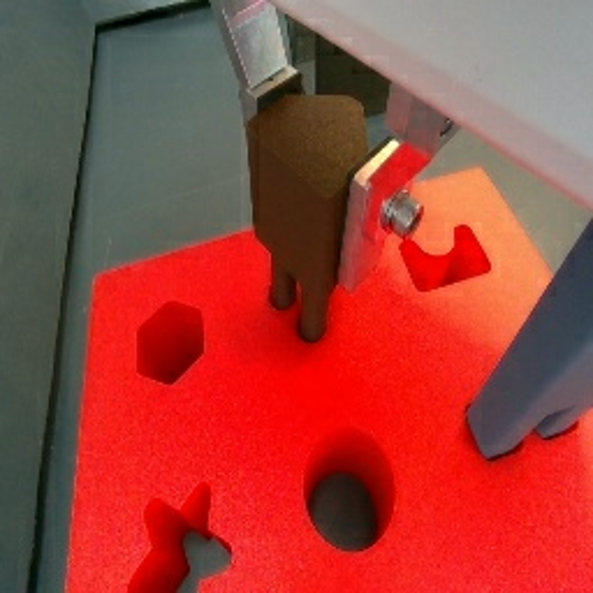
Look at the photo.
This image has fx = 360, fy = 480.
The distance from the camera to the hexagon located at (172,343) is 0.193 m.
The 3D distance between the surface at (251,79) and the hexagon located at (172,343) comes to 0.112 m.
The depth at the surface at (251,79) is 0.127 m.
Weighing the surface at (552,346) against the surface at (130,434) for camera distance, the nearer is the surface at (552,346).
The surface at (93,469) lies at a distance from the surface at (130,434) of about 0.017 m.
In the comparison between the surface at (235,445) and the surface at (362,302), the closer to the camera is the surface at (235,445).
